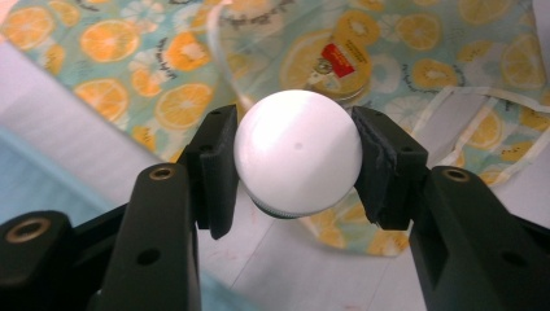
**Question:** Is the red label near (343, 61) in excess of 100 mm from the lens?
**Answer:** yes

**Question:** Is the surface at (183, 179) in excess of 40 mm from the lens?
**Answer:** yes

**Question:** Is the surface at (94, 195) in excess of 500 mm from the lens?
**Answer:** no

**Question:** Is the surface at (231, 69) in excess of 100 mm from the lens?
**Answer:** yes

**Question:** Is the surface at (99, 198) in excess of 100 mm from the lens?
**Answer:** yes

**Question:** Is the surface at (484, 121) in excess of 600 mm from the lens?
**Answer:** no

